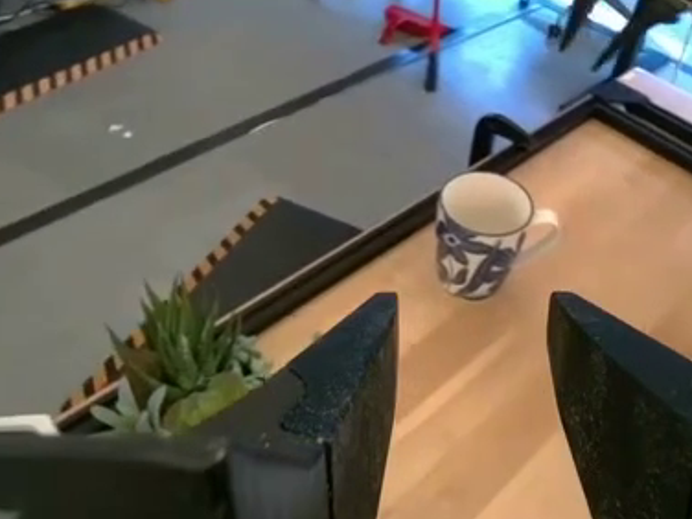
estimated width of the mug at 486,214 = 10.8cm
